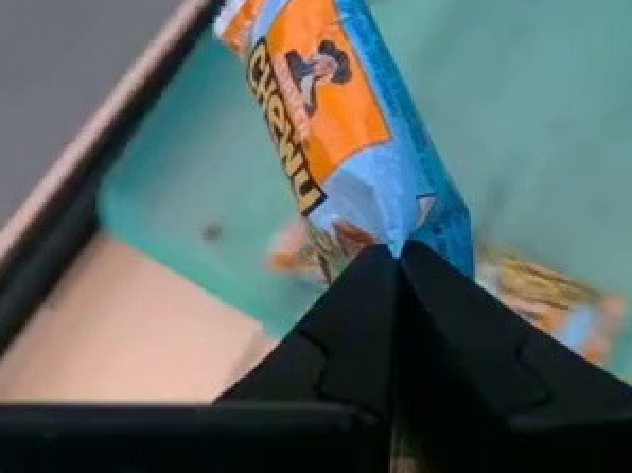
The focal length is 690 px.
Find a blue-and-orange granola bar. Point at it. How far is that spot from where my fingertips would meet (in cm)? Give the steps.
Where the fingertips would meet: pixel (400, 277), depth: about 11.0 cm
Blue-and-orange granola bar: pixel (336, 88), depth: about 11.6 cm
Ahead = object depth - fingertip depth = 11.6 - 11.0 = 0.6 cm
Right of the fingertips: about -1.0 cm
Down from the fingertips: about -3.1 cm
Total distance = sqrt(ahead^2 + right^2 + down^2) = sqrt(0.6^2 + (-1.0)^2 + (-3.1)^2) = 3.3 cm
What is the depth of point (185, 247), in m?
0.306
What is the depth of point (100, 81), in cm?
148.4
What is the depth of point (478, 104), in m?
0.299
